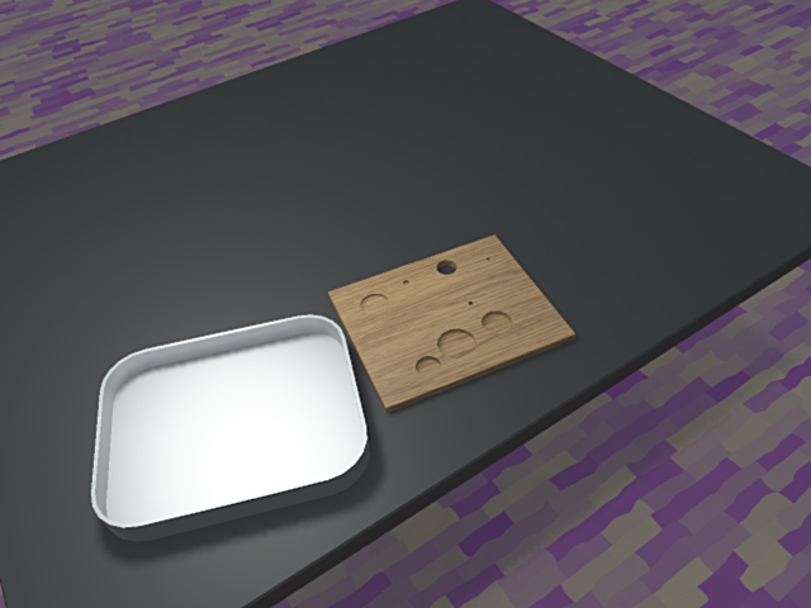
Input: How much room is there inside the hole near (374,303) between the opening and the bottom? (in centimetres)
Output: 0.4 centimetres.
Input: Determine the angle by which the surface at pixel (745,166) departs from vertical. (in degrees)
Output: 90 deg.
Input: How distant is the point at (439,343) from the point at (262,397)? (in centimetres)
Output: 19.0 centimetres.
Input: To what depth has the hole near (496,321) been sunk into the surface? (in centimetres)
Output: 0.6 centimetres.
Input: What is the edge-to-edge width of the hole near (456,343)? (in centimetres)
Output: 4.1 centimetres.
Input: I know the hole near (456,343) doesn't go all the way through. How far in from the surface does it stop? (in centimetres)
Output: 0.6 centimetres.
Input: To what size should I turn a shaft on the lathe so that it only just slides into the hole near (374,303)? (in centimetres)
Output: 3.2 centimetres.
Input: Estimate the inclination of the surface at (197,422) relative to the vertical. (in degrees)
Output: 90 deg.
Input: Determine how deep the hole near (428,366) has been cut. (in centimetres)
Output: 0.6 centimetres.
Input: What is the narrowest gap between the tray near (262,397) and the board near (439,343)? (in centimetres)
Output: 0.9 centimetres.
